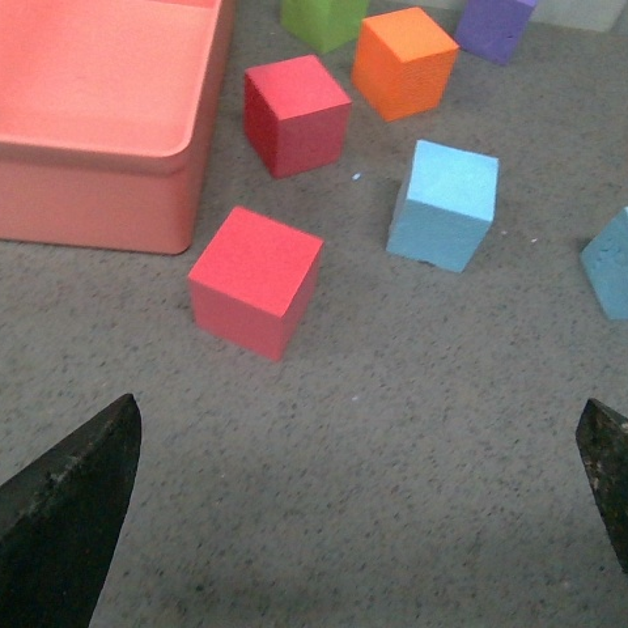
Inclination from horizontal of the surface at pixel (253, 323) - 89°
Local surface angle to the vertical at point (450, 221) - 0°
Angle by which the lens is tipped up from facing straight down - 32°
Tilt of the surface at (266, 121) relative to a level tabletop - 90°
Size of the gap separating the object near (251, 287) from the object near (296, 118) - 8.7cm
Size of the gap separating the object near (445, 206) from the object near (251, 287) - 7.0cm
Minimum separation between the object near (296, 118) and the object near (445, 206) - 5.7cm
